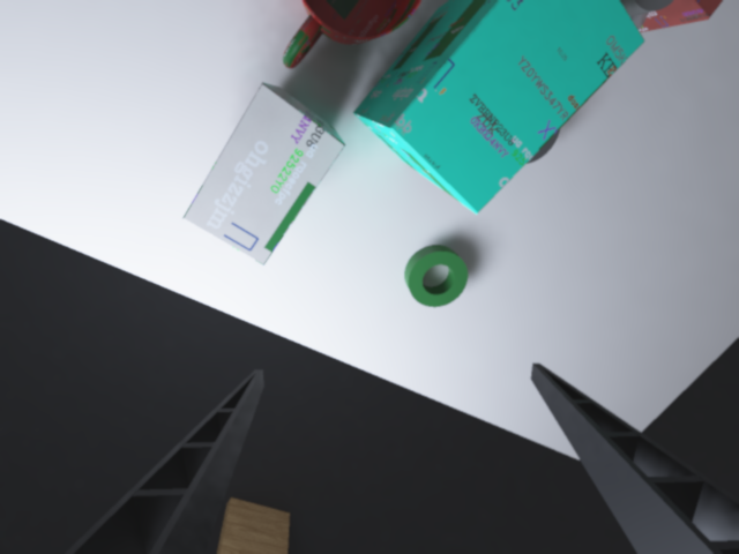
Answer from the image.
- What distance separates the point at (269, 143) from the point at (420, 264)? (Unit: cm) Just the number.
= 20.1
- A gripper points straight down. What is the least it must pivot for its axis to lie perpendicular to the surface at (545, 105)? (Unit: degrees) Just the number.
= 0
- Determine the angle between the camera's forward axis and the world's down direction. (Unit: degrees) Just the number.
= 25
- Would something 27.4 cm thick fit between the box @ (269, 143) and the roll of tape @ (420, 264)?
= No.
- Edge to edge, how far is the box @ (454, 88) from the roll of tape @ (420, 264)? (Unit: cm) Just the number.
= 8.5
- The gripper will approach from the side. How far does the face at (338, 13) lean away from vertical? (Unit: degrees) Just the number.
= 90
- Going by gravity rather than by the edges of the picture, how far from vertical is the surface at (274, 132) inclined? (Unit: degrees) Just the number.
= 90
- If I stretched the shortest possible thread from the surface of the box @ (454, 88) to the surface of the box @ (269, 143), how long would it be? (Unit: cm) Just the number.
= 2.0
